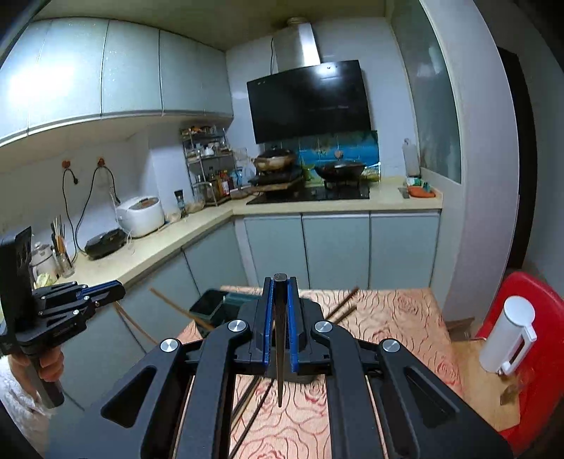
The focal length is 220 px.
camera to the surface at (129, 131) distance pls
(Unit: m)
1.031

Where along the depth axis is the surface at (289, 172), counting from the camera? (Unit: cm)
131.7

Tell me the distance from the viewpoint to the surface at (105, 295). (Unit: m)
0.165

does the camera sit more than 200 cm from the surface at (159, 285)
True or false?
false

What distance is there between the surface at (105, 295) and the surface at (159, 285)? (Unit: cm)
74.7

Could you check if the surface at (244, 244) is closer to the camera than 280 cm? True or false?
true

